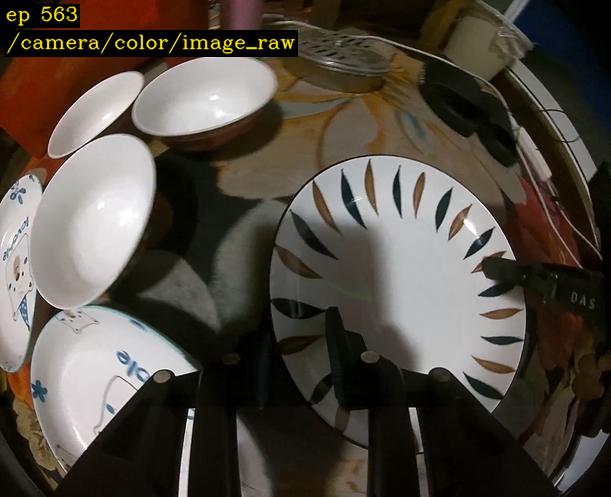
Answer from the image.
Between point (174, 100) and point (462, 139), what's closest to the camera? point (174, 100)
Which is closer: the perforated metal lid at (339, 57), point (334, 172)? point (334, 172)
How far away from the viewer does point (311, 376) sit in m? 0.100
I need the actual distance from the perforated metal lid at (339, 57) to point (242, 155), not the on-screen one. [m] 0.160
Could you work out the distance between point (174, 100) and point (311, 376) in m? 0.226
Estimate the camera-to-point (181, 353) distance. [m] 0.090
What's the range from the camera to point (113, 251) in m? 0.117
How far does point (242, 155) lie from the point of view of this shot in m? 0.168
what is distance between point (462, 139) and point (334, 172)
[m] 0.240
